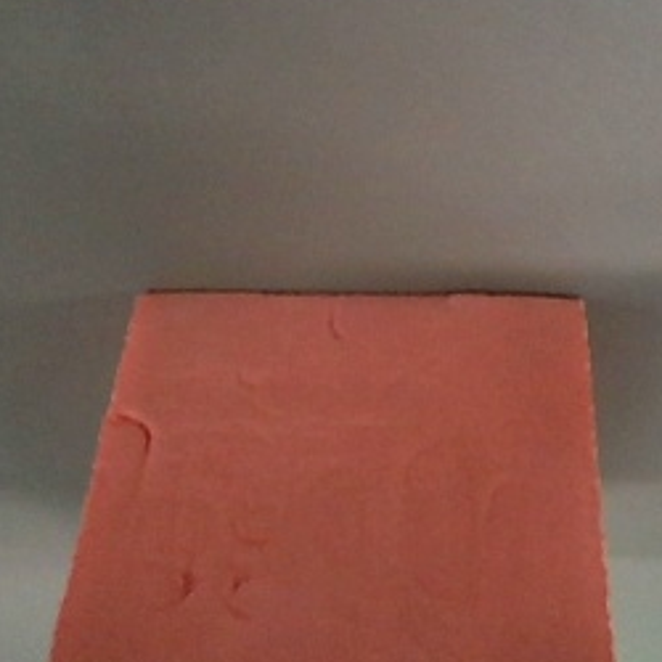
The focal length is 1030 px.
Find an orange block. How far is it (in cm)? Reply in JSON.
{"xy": [332, 642], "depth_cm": 10.8}
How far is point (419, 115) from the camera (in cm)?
11.8
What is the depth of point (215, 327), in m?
0.134
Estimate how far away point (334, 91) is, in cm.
11.6
